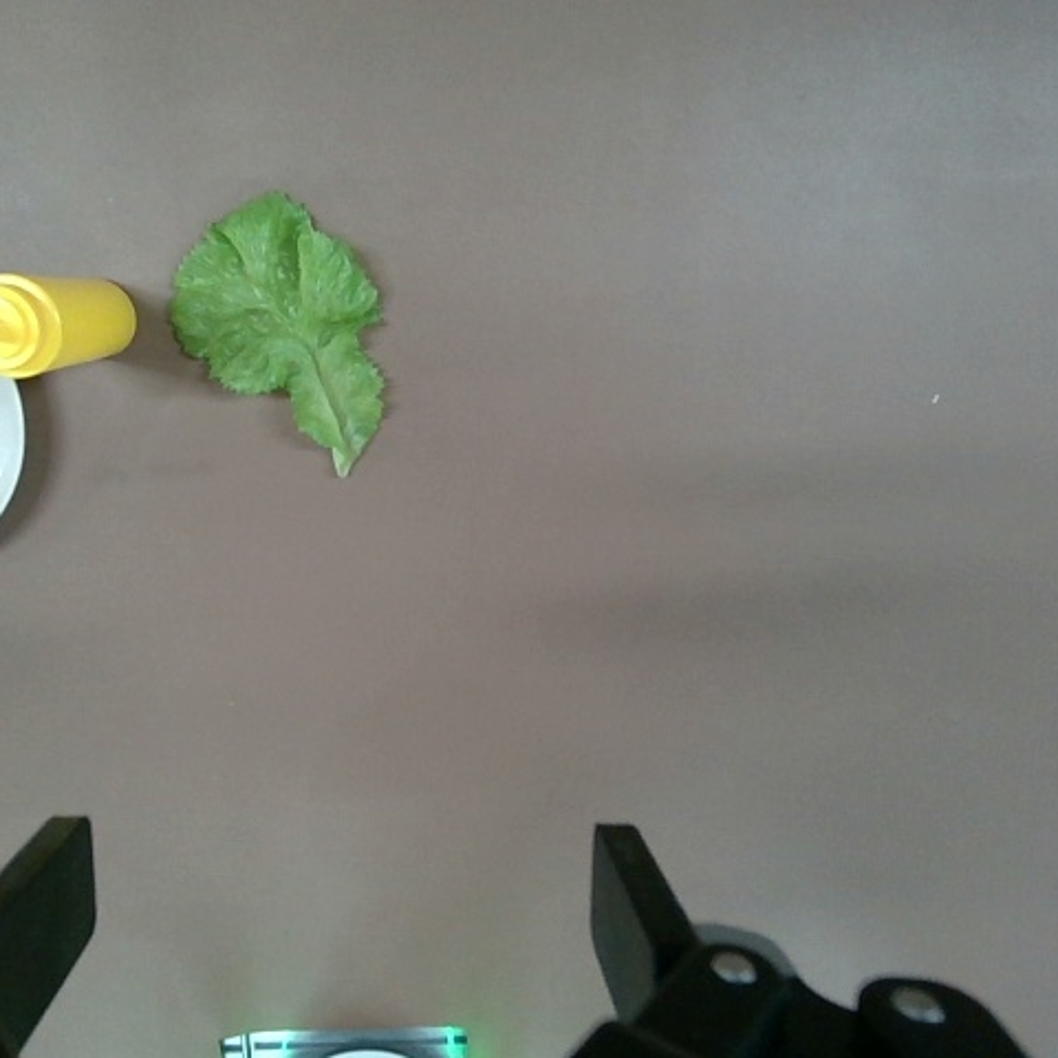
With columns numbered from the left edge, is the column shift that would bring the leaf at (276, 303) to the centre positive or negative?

positive

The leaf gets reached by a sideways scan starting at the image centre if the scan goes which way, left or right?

left

